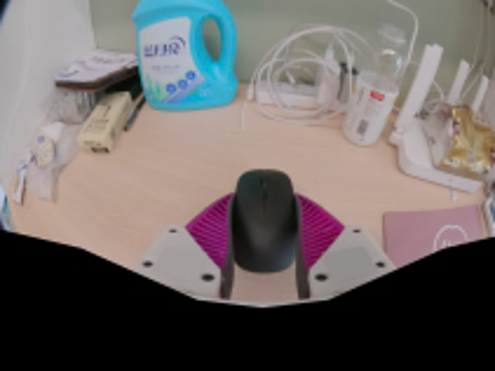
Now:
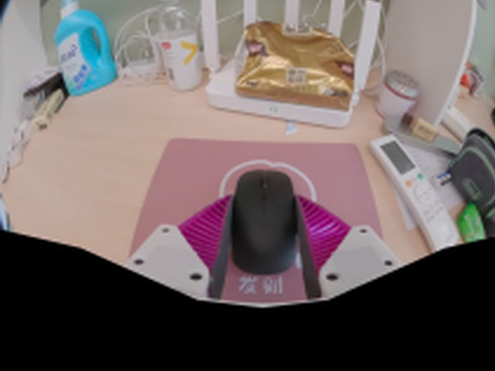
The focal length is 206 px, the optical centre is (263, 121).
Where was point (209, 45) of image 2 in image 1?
[411, 106]
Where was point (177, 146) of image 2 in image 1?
[393, 222]
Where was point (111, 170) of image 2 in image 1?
hidden
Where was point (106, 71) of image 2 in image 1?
[226, 88]
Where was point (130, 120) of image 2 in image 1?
[313, 183]
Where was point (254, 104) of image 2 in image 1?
[441, 175]
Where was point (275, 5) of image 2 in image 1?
hidden
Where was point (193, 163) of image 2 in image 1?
[412, 237]
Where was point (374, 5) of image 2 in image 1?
out of view
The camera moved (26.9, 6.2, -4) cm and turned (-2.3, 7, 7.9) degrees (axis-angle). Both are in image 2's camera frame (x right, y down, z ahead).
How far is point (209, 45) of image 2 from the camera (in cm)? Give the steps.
Match in image 1: (411, 106)
Lens distortion: too large to triangulate
Depth by eye: about 30.9 cm
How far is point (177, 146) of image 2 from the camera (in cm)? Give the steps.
Match in image 1: (393, 222)
Lens distortion: too large to triangulate
Depth by eye: about 25.8 cm
